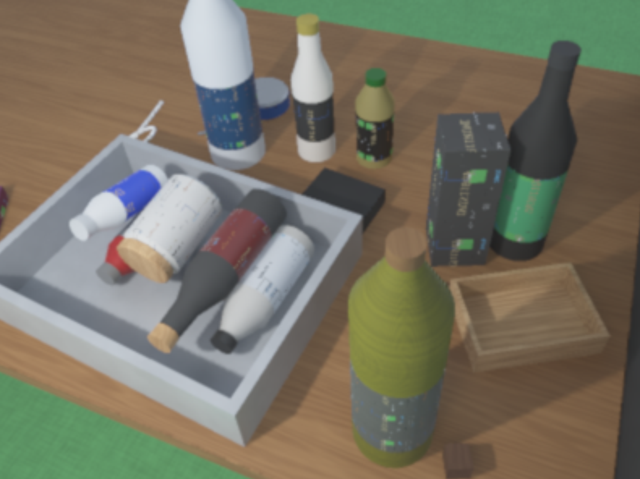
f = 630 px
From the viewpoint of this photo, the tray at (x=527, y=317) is 78 centimeters away.
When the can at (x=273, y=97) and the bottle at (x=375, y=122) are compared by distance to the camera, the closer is the bottle.
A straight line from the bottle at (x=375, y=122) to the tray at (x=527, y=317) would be 34 centimeters long.
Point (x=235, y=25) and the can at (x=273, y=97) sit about 24 centimeters from each other.
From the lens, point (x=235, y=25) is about 82 centimeters away.
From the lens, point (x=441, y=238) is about 80 centimeters away.
